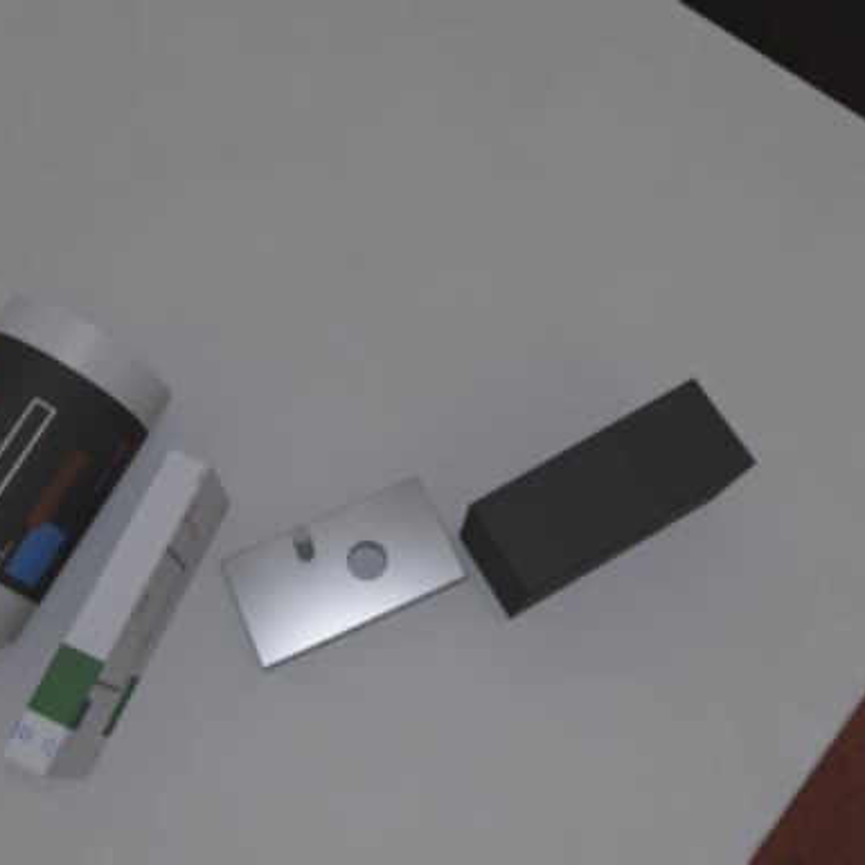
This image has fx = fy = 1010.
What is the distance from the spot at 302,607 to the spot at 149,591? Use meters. 0.054 m.
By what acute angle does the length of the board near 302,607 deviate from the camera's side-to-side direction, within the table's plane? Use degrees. 26°.
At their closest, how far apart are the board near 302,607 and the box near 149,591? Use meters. 0.008 m.
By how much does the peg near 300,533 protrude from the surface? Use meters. 0.027 m.
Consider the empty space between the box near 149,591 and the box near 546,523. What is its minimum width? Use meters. 0.082 m.
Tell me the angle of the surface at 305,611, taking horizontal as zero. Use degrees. 0°.
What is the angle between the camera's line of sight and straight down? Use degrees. 19°.
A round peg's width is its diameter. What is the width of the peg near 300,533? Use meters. 0.006 m.
